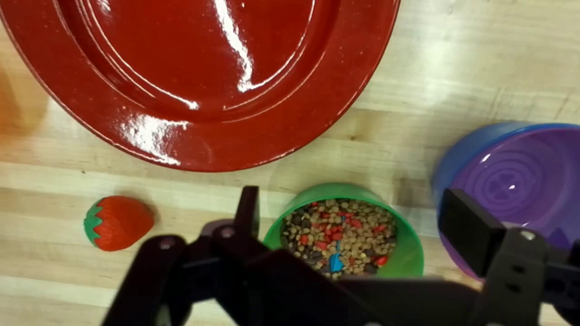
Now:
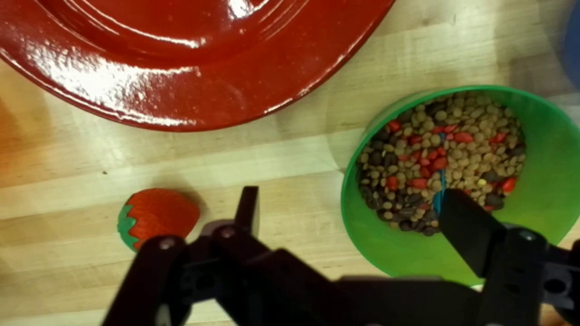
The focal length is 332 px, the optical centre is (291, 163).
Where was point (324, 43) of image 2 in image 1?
[279, 136]
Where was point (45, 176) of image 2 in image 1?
[30, 161]
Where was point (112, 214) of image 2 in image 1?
[78, 205]
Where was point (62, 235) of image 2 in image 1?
[27, 210]
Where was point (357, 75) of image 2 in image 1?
[299, 158]
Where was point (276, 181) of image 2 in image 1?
[221, 214]
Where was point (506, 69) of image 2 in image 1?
[397, 182]
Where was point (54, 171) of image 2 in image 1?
[40, 159]
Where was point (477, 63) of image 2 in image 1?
[380, 173]
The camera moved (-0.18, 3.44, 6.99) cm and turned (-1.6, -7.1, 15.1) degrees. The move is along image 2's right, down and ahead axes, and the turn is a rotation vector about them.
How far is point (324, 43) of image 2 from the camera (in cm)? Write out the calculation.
Same point in image 1: (279, 136)
Lens distortion: small
Corrected for the turn = (279, 136) rotated by (1.6, 7.1, -15.1) degrees = (312, 125)
Parallax in y = 125 - 43 = 82 px
Pixels from centre = 125 - 163 = -38 px
Depth = (focal length * move down - pixels from centre * move ahead) / parallax = (332 * 3.44 - (-38) * 6.99) / 82 = (1142.08 - (-265.62)) / 82 = 1407.7 / 82 = 17.2 cm
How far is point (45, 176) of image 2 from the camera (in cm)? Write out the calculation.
Same point in image 1: (30, 161)
Lens distortion: small
Corrected for the turn = (30, 161) rotated by (1.6, 7.1, -15.1) degrees = (97, 210)
Parallax in x = 97 - 45 = 52 px
Pixels from centre = 97 - 291 = -194 px
Depth = (focal length * move right - pixels from centre * move ahead) / parallax = (332 * (-0.18) - (-194) * 6.99) / 52 = (-59.76 - (-1356.06)) / 52 = 1296.3 / 52 = 24.9 cm
